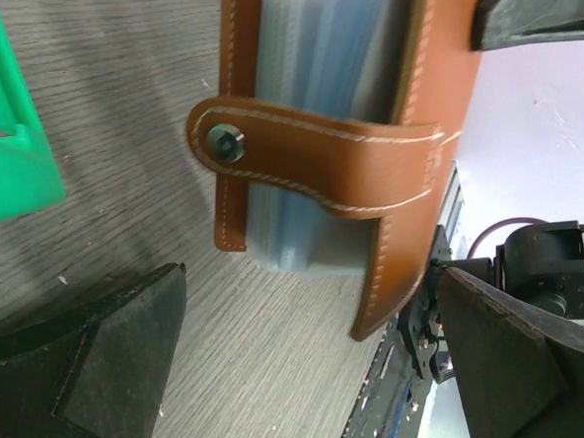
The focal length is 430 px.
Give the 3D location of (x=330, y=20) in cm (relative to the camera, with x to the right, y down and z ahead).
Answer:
(1.0, -4.8, 10.2)

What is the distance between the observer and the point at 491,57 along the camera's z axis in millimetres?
601

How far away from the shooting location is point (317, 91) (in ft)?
0.359

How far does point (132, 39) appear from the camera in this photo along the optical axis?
16.1 cm

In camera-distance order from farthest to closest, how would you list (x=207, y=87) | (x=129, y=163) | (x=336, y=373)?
(x=336, y=373) > (x=207, y=87) > (x=129, y=163)

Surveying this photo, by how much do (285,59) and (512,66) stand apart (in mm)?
609

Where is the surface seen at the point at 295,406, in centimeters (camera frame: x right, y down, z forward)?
(0.2, 9.7, 21.8)

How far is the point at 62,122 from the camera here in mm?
134

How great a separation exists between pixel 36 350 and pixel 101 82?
10.0 centimetres

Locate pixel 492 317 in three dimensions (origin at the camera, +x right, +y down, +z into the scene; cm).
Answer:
(4.9, 2.4, 10.0)

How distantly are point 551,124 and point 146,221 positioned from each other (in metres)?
0.640

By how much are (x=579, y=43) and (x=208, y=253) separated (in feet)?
2.002

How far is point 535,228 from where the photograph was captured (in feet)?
1.259

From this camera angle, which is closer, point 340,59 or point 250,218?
point 340,59

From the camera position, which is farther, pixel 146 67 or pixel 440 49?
pixel 146 67

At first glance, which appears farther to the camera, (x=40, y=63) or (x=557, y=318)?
(x=40, y=63)

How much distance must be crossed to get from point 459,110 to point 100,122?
0.117m

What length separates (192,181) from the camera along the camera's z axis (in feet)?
0.583

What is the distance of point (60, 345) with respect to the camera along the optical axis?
0.268 ft

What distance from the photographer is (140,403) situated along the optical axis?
11.3 cm

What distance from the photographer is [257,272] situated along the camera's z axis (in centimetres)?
20.8

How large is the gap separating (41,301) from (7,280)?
11mm

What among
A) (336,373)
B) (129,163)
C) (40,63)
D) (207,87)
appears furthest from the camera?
(336,373)
